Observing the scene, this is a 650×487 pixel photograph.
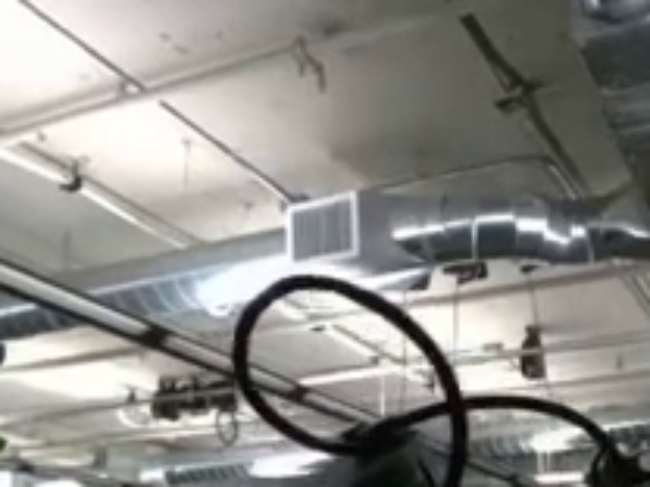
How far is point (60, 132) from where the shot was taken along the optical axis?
374.0cm

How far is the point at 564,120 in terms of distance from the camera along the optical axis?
371.7cm

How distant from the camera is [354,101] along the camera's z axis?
3633 mm

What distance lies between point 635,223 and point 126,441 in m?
3.419

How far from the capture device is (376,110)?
3.664 metres

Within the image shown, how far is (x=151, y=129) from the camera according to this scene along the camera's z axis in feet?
12.215

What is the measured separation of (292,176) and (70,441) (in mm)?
2864

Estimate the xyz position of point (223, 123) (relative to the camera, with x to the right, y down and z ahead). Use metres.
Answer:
(-0.365, -0.422, 3.729)

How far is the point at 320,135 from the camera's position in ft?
12.404

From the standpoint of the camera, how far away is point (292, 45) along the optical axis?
11.090 ft

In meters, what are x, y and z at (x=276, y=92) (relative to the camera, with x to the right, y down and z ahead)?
(-0.167, -0.512, 3.584)

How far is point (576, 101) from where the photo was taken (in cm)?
364.1

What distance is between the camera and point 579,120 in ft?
12.196

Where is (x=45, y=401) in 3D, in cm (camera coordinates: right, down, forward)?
(-162.3, 92.2, 582.8)
